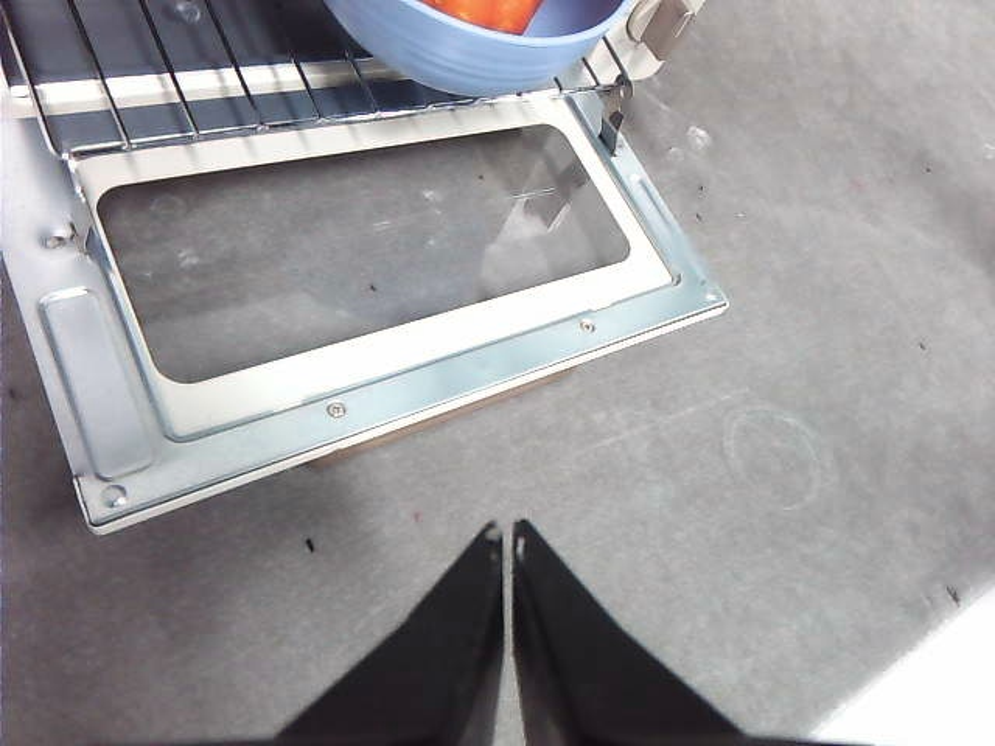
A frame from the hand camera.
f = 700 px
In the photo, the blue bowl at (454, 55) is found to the left of the gripper.
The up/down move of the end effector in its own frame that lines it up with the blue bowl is 0.089m up.
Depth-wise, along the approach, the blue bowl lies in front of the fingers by 0.171m.
